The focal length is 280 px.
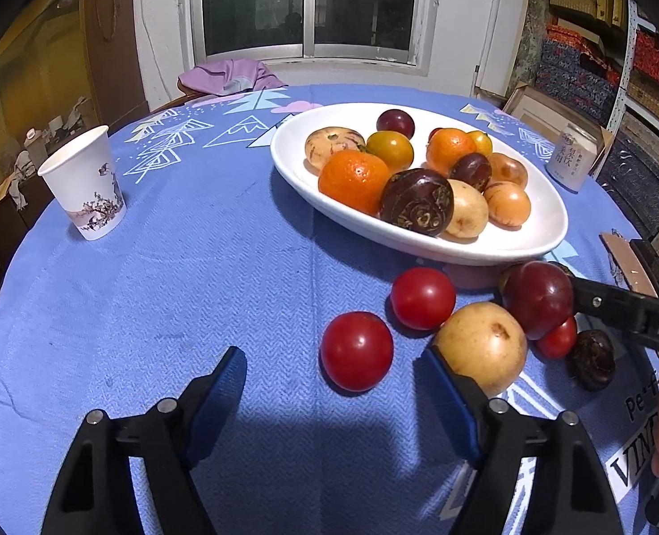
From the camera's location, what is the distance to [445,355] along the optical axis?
0.103 meters

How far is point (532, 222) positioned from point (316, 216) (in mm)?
178

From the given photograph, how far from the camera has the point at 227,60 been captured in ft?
2.522

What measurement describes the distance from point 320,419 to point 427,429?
0.048 meters

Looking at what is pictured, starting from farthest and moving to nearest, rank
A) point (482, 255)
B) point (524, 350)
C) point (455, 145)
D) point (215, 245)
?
point (455, 145) > point (215, 245) > point (482, 255) > point (524, 350)

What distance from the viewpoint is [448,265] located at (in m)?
0.162

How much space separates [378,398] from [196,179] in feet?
0.768

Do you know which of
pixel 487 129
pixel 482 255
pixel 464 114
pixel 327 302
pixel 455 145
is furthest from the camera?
pixel 464 114

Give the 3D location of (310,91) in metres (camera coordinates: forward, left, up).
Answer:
(0.414, 0.034, 0.313)

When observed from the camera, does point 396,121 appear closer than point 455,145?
No

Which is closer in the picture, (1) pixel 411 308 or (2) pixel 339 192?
(1) pixel 411 308

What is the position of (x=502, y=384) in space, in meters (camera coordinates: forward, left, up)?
(0.089, -0.071, -0.048)

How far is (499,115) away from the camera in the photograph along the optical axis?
1.438 feet

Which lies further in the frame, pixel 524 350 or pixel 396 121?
pixel 396 121

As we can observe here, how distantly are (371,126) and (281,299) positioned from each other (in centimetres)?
23.3

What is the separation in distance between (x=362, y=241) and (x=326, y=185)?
4.3 cm

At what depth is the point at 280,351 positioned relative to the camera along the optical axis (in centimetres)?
12.3

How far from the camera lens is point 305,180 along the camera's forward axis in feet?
0.647

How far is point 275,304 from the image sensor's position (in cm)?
14.0

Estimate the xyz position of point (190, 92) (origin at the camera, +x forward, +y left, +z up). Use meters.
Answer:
(0.796, 0.531, 0.680)

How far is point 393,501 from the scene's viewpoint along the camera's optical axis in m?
0.079

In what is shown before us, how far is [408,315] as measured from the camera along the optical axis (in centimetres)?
12.1

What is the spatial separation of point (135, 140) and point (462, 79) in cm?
149.9
